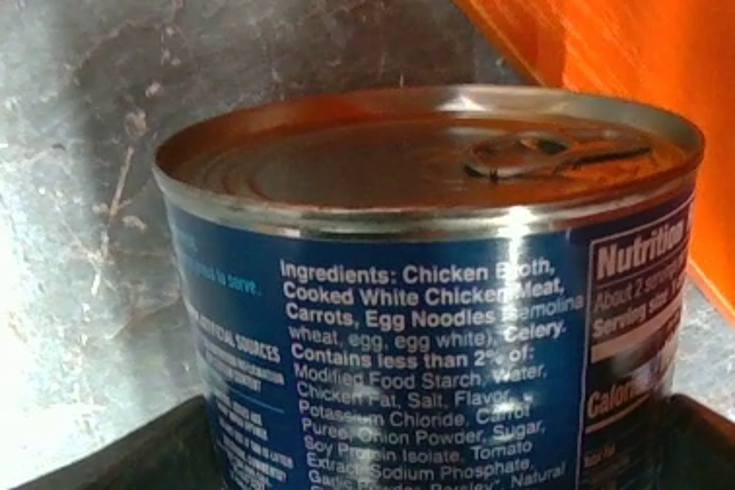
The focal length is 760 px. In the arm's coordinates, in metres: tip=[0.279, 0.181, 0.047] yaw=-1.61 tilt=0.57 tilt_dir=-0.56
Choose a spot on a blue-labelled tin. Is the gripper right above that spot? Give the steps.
Blue-labelled tin: at (436, 277)
Going straight down, the gripper lands at: (437, 414)
Error right in the picture ≈ -0.014 m
Error up in the picture ≈ 0.044 m
Picture right, in the arm's axes = (cos(yaw), sin(yaw)) = (cos(-1.61), sin(-1.61)) = (-0.039, -0.999)
Picture up, in the arm's axes = (-sin(yaw), cos(yaw)) = (0.999, -0.039)
Move = error right × picture right + error up × picture up = -0.014 × (-0.039, -0.999) + 0.044 × (0.999, -0.039) = (0.045, 0.012) m
Goal = tip + move = (0.279, 0.181) + (0.045, 0.012) = (0.324, 0.193) m
Length of the move = √(0.045² + 0.012²) = 0.047 m
Lined up (within 0.02 m)? 0.047 ≥ 0.02, so no
